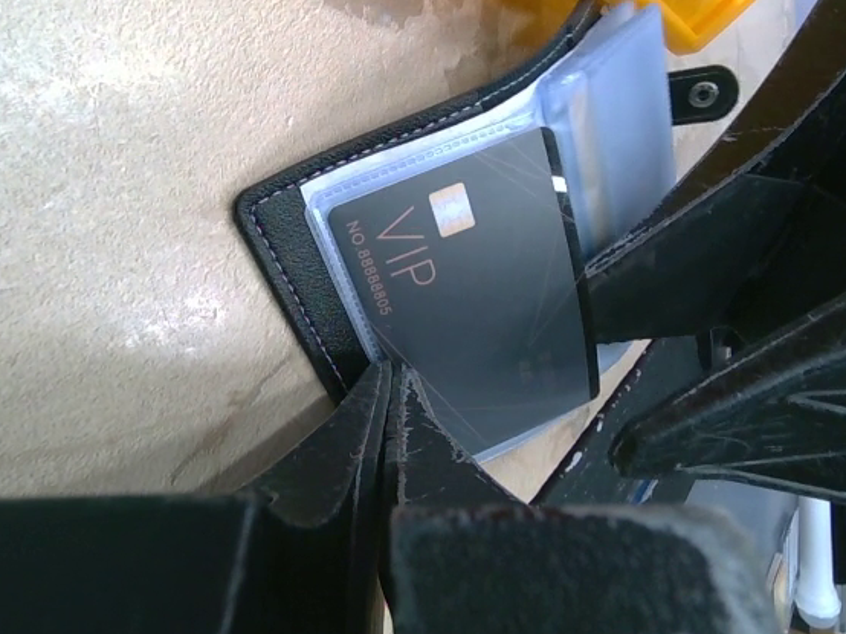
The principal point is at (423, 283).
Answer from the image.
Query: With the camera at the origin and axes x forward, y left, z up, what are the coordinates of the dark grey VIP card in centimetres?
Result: (13.9, -0.9, 0.7)
